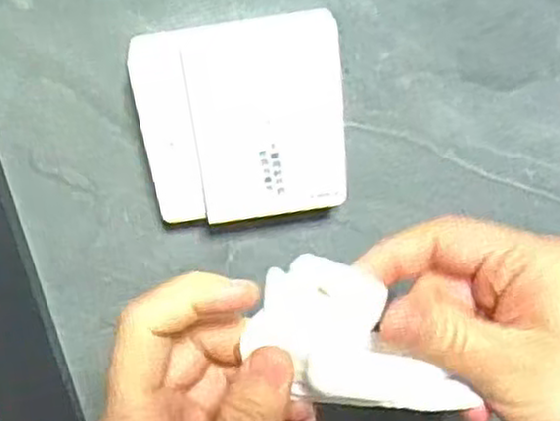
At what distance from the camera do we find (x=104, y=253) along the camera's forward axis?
359 mm

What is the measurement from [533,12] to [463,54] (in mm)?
32

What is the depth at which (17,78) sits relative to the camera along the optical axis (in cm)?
30.7

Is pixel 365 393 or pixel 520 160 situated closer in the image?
pixel 365 393

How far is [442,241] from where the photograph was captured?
10.95 inches

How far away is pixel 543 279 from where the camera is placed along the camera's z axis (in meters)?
0.26

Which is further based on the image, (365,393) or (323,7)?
(323,7)

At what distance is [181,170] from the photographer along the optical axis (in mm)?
323

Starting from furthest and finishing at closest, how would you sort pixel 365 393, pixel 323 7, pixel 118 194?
pixel 118 194 > pixel 323 7 > pixel 365 393

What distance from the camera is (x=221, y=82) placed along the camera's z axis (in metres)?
0.31

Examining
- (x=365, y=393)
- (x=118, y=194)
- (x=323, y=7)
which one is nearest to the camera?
(x=365, y=393)

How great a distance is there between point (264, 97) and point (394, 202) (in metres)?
0.09

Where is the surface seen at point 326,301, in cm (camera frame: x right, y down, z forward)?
(1.6, 3.4, 27.0)

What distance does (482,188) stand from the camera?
365mm

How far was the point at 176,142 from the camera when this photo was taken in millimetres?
314

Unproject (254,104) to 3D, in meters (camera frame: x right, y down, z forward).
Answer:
(-0.011, -0.044, 0.312)

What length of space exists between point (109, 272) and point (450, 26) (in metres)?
0.20

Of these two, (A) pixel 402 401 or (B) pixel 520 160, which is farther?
(B) pixel 520 160

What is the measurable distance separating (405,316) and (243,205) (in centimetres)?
10.8

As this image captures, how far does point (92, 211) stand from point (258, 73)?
0.10m

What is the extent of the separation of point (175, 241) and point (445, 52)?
15.2cm

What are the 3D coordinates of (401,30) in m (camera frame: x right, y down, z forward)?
(0.051, -0.076, 0.319)

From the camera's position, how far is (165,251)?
363 mm
